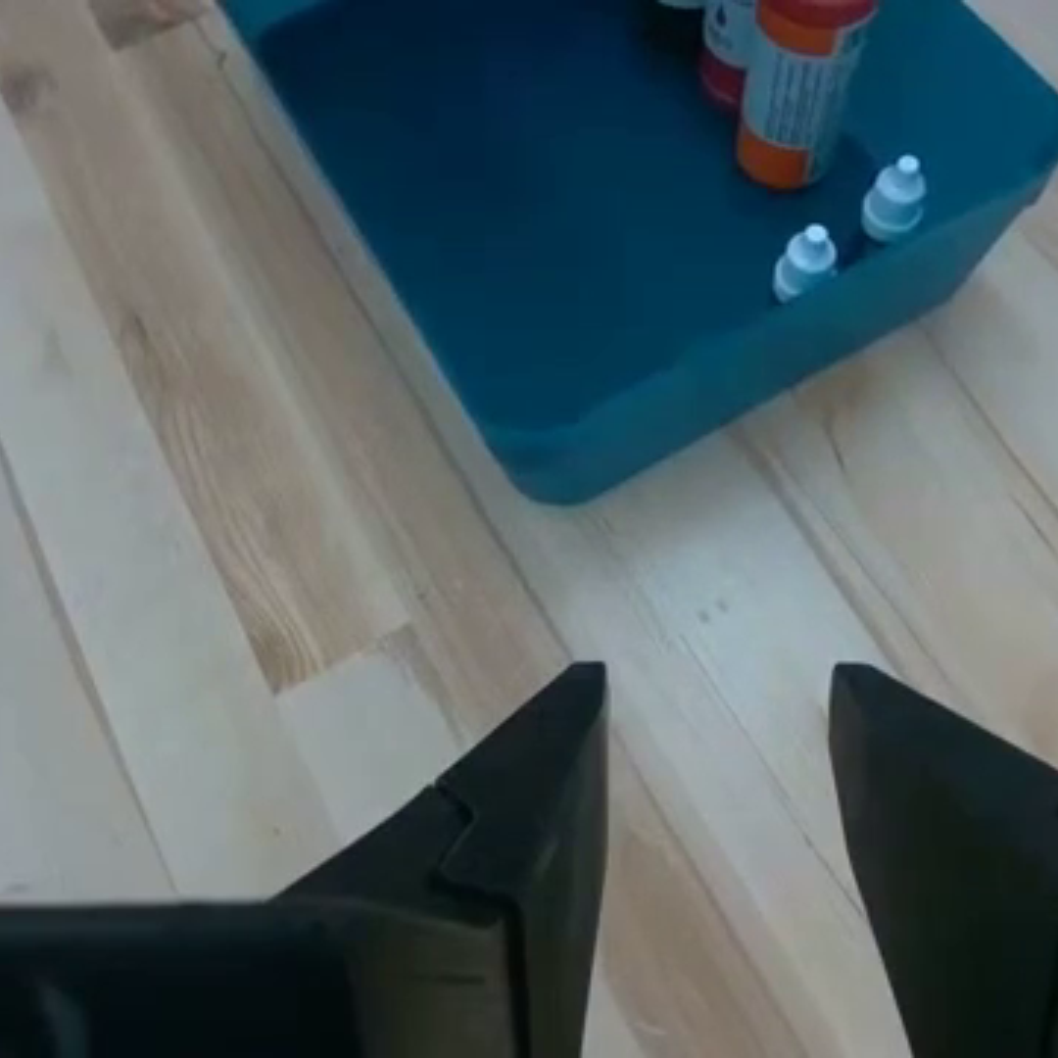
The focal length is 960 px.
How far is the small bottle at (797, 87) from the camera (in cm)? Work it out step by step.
Actual span ≈ 3.1 cm
Opposite edges: (748, 75), (844, 99)
Apparent span = √((844 - 748)² + (99 - 75)²) = 99 px
Depth = focal length × actual span / apparent span = 960 × 3.1 / 99 = 30.1 cm
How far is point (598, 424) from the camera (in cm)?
24.5
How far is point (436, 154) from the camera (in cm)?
34.2
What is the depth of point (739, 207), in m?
0.33
